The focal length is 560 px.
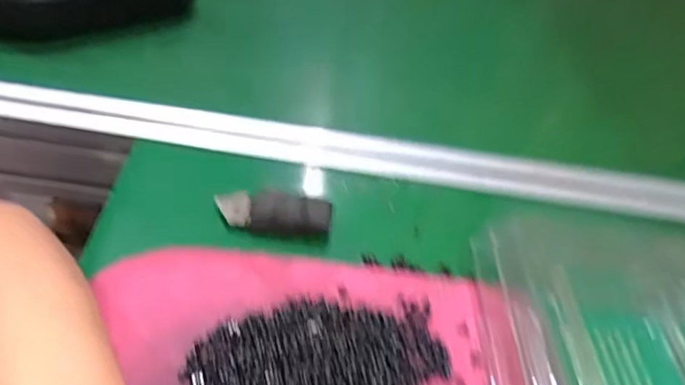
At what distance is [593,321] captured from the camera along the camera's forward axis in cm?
30.3

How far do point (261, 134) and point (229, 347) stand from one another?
7.76 inches

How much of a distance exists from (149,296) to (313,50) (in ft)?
3.63

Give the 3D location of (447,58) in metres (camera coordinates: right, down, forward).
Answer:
(0.234, -0.304, 1.313)

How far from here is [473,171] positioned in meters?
0.44

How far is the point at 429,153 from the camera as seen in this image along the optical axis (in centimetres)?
44.8

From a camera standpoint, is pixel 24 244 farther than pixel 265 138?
No

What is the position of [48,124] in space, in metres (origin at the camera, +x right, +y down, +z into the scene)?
(-0.220, -0.052, 0.395)

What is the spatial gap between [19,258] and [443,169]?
0.30 meters

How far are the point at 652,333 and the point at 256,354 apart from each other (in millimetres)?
206

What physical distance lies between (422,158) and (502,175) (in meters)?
0.06

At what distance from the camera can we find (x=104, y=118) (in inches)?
16.04

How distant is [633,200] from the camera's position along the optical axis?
444 mm

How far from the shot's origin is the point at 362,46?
127.8 cm

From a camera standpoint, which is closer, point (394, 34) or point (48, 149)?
point (48, 149)

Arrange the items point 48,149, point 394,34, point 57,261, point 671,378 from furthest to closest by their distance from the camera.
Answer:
point 394,34 → point 48,149 → point 671,378 → point 57,261

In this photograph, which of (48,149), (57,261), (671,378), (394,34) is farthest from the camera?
(394,34)

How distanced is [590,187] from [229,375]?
1.046 ft

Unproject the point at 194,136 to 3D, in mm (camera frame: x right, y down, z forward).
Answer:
(-115, -43, 421)

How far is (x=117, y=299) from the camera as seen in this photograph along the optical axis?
0.29m

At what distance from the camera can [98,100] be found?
41.9 centimetres

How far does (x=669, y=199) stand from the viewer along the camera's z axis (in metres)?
0.45

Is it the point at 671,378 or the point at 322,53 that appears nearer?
the point at 671,378
